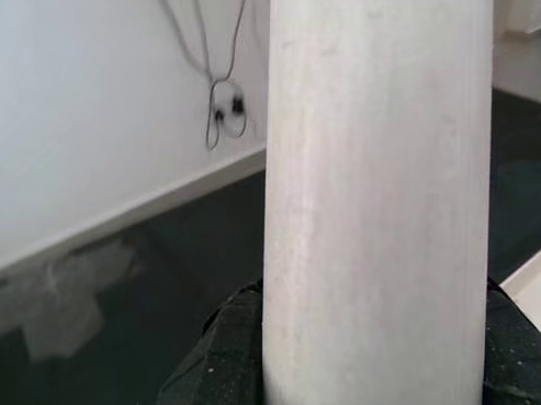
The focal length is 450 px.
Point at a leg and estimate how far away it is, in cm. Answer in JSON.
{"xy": [374, 232], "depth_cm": 5.9}
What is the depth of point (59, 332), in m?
0.37
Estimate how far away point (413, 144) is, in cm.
5.9
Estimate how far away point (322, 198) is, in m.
0.06
